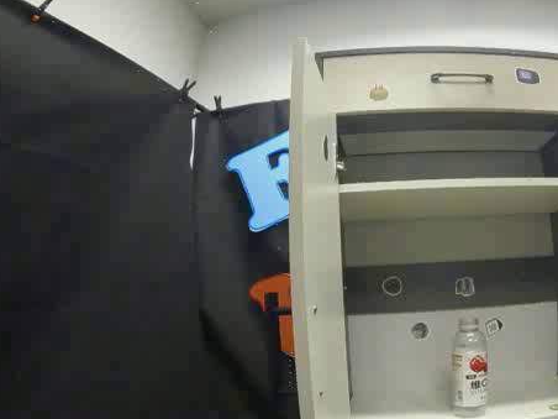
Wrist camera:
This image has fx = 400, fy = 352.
nearest pick (the open cabinet at <459, 76>, the spot at <363, 17>): The open cabinet at <459, 76>
nearest pick (the spot at <528, 145>, the spot at <290, 134>): The spot at <290, 134>
nearest pick (the spot at <380, 366>, the spot at <501, 105>): The spot at <501, 105>
nearest pick (the spot at <278, 131>, the spot at <408, 407>): The spot at <408, 407>
the open cabinet at <459, 76> distance from the spot at <363, 17>: 133.1 cm
line length the spot at <408, 407> to the spot at <380, 366>: 14.1 cm
